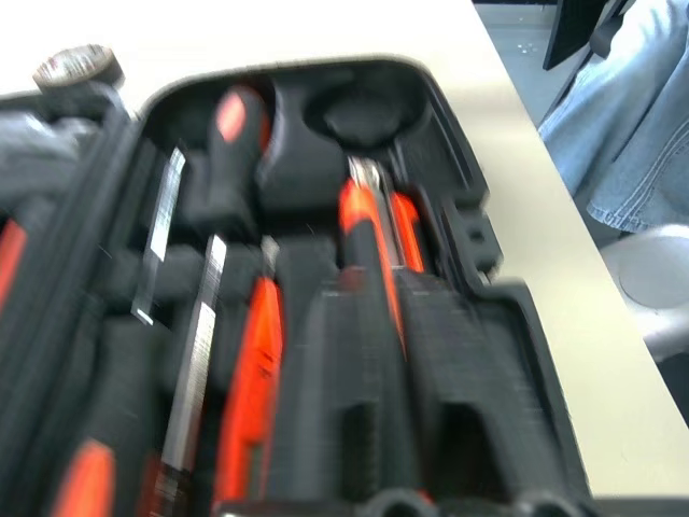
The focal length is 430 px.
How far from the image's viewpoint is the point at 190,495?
0.10m

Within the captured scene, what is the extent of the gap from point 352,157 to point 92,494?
0.14 metres

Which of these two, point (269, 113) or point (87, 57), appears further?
point (87, 57)

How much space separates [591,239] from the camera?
0.17 metres

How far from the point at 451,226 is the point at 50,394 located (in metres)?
0.13

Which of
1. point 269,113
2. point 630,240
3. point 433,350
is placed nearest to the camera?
point 433,350

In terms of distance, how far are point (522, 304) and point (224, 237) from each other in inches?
3.92

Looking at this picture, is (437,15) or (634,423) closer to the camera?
(634,423)

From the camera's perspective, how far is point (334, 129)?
18.7 centimetres

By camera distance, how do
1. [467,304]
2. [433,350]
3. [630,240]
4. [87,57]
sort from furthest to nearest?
[630,240], [87,57], [467,304], [433,350]

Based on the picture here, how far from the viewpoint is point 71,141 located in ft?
0.62

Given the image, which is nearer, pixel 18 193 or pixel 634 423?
pixel 634 423

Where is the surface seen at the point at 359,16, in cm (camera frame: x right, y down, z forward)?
(1.0, -17.1, 29.8)

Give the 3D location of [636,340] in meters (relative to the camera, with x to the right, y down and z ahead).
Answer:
(0.096, 0.027, 0.139)

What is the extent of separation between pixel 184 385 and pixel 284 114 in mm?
123

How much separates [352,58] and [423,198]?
93mm

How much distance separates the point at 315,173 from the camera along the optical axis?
0.16 metres

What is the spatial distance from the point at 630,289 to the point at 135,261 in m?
0.33

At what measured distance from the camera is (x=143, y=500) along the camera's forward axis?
10.2 cm

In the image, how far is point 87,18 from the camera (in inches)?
13.02

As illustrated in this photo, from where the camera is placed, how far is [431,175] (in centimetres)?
15.8

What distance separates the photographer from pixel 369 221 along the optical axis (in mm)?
122

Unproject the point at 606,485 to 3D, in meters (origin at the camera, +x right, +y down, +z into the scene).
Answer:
(0.071, 0.061, 0.115)
